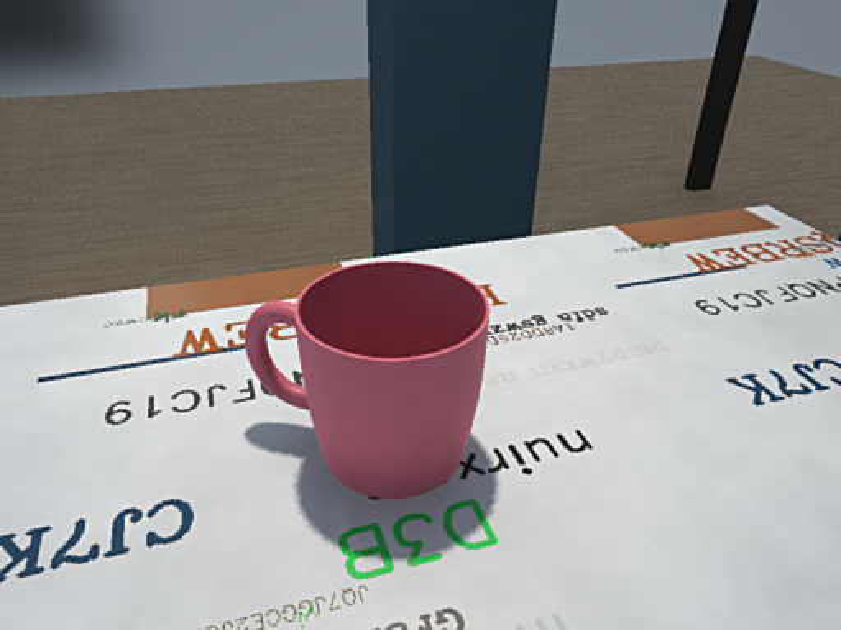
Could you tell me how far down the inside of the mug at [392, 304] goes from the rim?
approximately 7.0 centimeters

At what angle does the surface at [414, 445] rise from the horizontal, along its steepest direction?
approximately 84°

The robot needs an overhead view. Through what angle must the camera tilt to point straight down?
approximately 58°

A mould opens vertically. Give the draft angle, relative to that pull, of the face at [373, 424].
approximately 3°

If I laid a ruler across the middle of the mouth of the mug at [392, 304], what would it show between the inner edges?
approximately 7.5 centimeters

